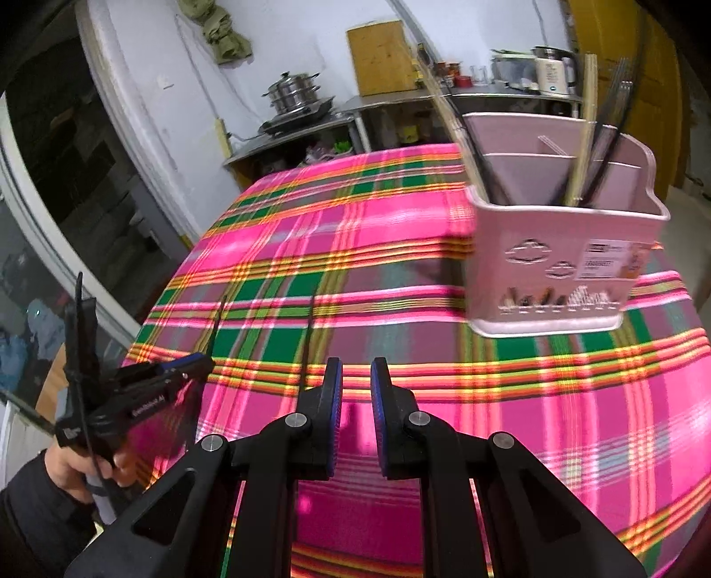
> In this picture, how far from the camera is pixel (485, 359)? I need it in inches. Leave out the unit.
7.1
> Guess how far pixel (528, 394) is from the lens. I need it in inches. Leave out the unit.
6.0
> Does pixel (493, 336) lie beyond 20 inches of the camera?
No.
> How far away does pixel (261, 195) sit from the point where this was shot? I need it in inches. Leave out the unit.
21.3
